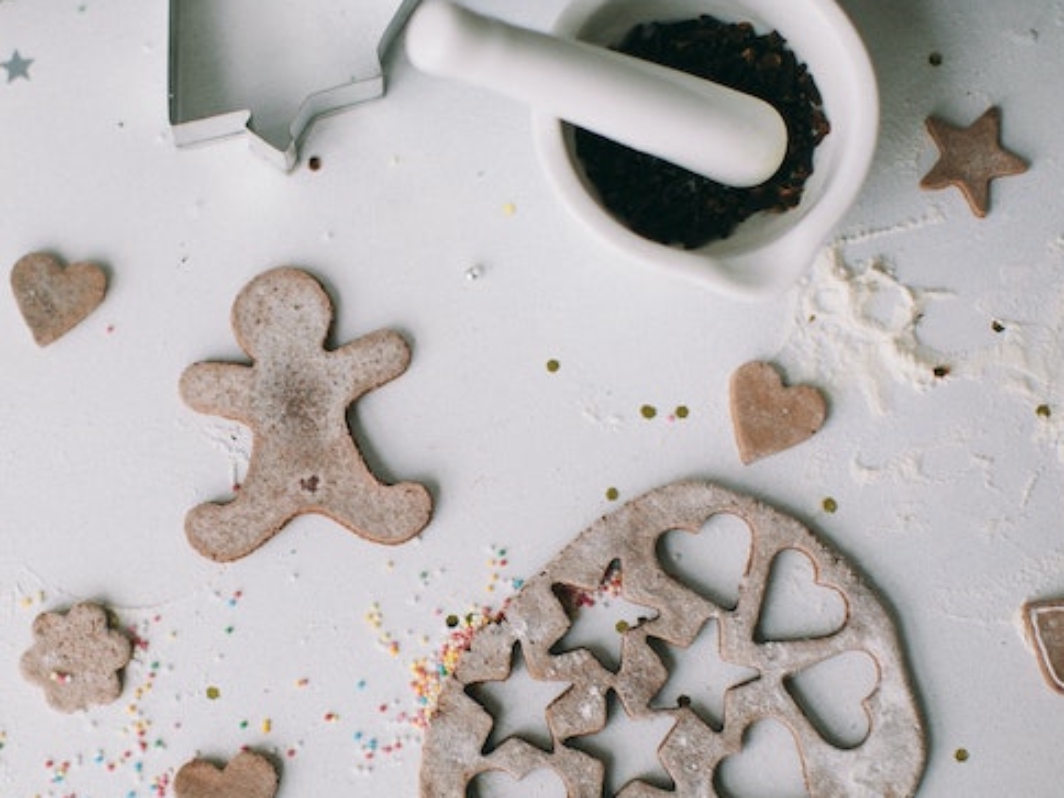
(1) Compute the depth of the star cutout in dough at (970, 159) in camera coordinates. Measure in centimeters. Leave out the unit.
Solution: 67.9
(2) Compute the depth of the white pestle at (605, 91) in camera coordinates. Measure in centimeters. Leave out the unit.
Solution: 59.0
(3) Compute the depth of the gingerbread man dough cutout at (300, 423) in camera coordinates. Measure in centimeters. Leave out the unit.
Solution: 68.7
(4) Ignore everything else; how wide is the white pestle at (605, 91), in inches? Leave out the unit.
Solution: 0.9
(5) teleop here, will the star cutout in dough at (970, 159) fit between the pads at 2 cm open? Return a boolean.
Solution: false
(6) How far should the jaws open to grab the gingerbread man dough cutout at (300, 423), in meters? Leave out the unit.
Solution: 0.087
